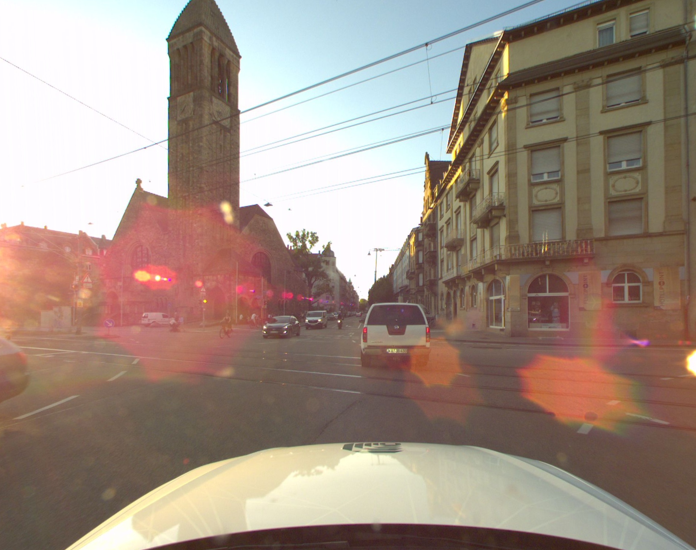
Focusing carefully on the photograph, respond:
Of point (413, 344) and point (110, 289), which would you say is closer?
point (413, 344)

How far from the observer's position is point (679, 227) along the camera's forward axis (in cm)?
1783

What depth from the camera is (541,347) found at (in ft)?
55.6

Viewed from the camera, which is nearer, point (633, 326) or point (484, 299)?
point (633, 326)

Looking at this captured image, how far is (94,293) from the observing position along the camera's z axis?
61.1 meters

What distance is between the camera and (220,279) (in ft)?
158

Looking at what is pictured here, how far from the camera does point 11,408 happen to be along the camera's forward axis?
5464 mm

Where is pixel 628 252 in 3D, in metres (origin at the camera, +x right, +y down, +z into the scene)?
(15.30, -1.18, 18.78)

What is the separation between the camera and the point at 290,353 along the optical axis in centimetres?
1351

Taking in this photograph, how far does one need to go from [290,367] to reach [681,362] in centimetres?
1177

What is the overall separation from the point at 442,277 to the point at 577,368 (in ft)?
93.6

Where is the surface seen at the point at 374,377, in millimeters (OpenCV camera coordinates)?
(639, 2393, 8176)

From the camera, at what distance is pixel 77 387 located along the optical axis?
25.9 ft

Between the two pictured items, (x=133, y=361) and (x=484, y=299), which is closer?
(x=133, y=361)

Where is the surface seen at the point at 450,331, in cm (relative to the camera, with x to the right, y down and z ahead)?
(819, 446, 2754)

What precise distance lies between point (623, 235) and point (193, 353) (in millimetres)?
22512

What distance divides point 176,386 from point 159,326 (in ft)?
137

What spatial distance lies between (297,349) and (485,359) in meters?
7.65

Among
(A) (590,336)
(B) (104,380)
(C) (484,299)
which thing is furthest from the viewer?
(C) (484,299)

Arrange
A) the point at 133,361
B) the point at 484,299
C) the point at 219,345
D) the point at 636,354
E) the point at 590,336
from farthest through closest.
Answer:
the point at 484,299 > the point at 590,336 > the point at 219,345 > the point at 636,354 > the point at 133,361

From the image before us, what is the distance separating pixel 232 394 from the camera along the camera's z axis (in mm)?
6796

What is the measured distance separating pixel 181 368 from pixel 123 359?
3672mm

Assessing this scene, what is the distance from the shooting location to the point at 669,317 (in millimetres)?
17608
